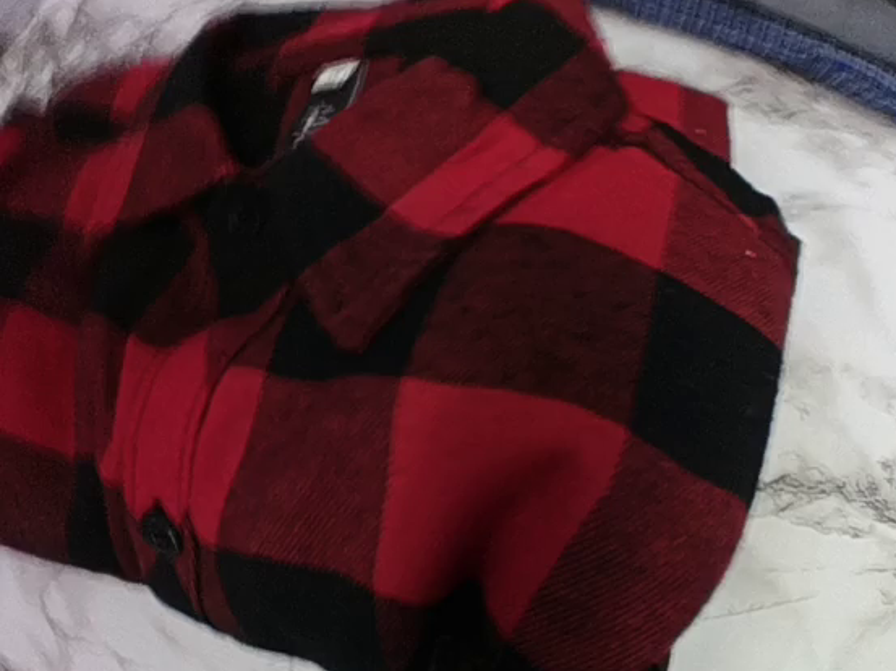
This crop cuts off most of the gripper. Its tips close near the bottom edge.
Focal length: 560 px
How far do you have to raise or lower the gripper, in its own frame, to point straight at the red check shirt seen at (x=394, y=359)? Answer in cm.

You'd move 4.8 centimeters up.

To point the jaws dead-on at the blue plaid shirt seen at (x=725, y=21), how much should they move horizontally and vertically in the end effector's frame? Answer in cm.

Shift 8.5 centimeters right and 13.5 centimeters up.

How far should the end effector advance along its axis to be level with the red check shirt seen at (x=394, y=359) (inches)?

Looks like 1.1 inches.

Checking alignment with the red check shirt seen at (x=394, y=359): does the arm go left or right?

That's left.

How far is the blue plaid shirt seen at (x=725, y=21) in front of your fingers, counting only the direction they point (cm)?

Roughly 15.5 centimeters.

